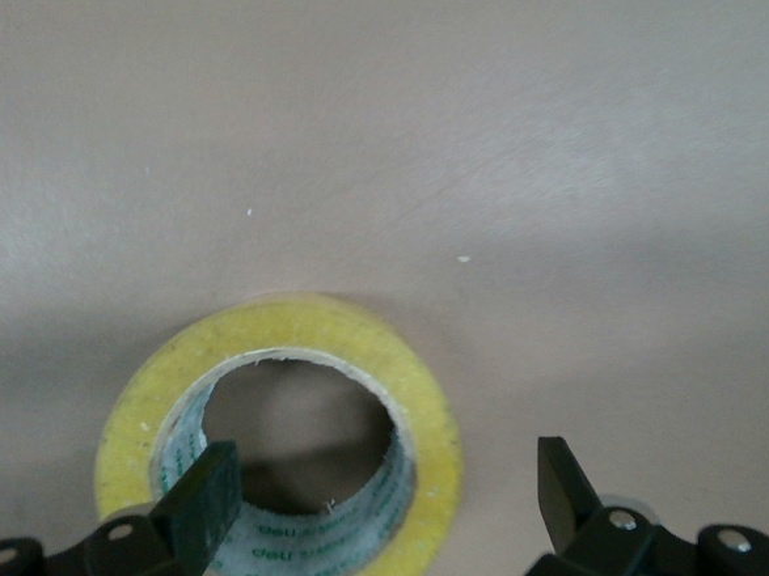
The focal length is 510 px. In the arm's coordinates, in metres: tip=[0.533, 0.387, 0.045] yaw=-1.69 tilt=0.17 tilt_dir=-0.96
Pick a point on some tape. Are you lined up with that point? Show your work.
Tape: pixel (388, 530)
Spot straight below the gripper: (382, 412)
Gap right in the picture ≈ -0.001 m
Gap up in the picture ≈ -0.029 m
Picture right, in the arm's axes = (cos(yaw), sin(yaw)) = (cos(-1.69), sin(-1.69)) = (-0.119, -0.993)
Picture up, in the arm's axes = (-sin(yaw), cos(yaw)) = (0.993, -0.119)
Move = gap right × picture right + gap up × picture up = -0.001 × (-0.119, -0.993) + (-0.029) × (0.993, -0.119) = (-0.029, 0.004) m
Goal = tip + move = (0.533, 0.387) + (-0.029, 0.004) = (0.504, 0.391) m
Length of the move = √((-0.029)² + 0.004²) = 0.029 m
Lined up (within 0.02 m)? 0.029 ≥ 0.02, so no
